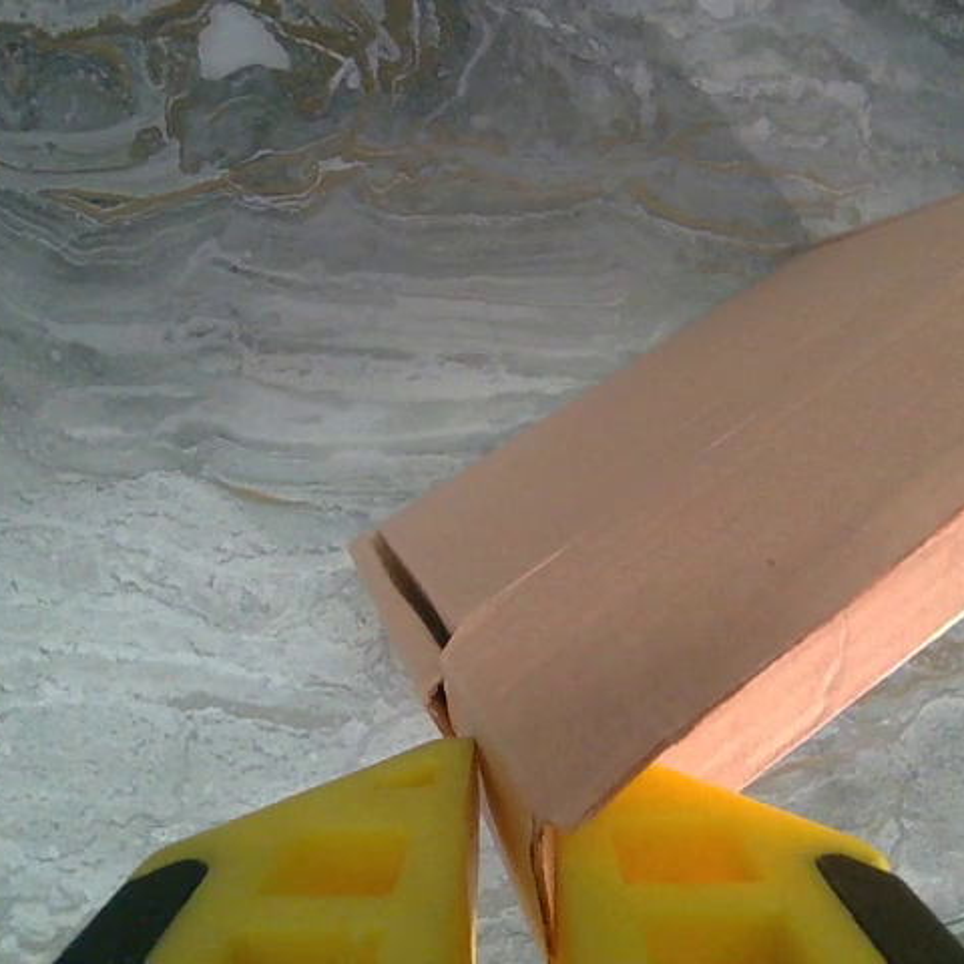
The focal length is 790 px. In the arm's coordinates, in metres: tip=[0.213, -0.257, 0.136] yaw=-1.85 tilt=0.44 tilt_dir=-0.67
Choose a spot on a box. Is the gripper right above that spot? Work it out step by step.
Box: at (715, 547)
Where the gripper would land: (427, 596)
Gap right in the image ≈ 0.026 m
Gap up in the image ≈ 0.027 m
Image right, in the arm's axes = (cos(yaw), sin(yaw)) = (cos(-1.85), sin(-1.85)) = (-0.276, -0.961)
Image up, in the arm's axes = (-sin(yaw), cos(yaw)) = (0.961, -0.276)
Move = gap right × image right + gap up × image up = 0.026 × (-0.276, -0.961) + 0.027 × (0.961, -0.276) = (0.019, -0.032) m
New position = tip + move = (0.213, -0.257) + (0.019, -0.032) = (0.232, -0.289) m
Length of the move = √(0.019² + (-0.032)²) = 0.037 m
Lined up (within 0.02 m)? 0.037 ≥ 0.02, so no
